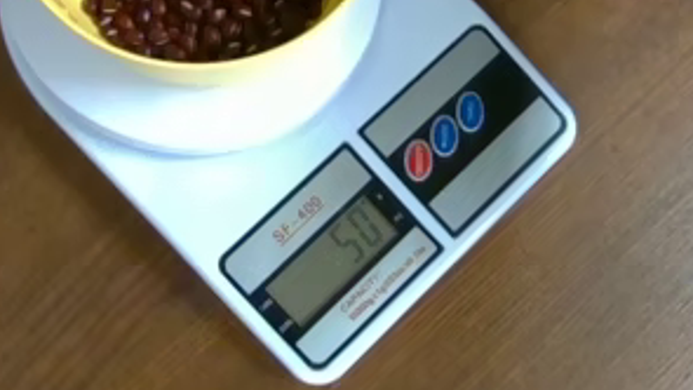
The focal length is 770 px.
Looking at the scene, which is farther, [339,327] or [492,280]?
[492,280]

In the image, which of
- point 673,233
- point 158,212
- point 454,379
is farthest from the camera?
point 673,233

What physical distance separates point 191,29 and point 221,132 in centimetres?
3.7

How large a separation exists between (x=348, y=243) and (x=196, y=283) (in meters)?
0.06

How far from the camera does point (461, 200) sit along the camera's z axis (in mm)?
298

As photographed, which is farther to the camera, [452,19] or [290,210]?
[452,19]

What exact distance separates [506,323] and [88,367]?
0.17m

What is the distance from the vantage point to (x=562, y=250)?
0.32 metres

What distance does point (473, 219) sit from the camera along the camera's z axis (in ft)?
0.98

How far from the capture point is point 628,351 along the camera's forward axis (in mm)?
310

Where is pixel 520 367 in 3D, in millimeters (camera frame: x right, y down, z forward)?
(68, 69, 303)

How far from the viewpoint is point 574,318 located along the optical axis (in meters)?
0.31

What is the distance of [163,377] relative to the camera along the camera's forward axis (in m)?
0.28

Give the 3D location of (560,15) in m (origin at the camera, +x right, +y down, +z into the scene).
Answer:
(0.092, -0.077, 0.340)

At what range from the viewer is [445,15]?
12.14 inches

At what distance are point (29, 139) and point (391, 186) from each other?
14.5 cm

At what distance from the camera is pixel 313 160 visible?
28.9cm

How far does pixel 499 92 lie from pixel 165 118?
0.13m

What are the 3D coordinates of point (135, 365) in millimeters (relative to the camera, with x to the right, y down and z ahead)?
(-81, 65, 285)

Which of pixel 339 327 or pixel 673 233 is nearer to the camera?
pixel 339 327

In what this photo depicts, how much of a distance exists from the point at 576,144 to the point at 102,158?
0.19 metres

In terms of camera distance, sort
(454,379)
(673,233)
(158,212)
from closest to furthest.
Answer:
(158,212)
(454,379)
(673,233)

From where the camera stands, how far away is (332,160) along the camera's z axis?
0.952ft
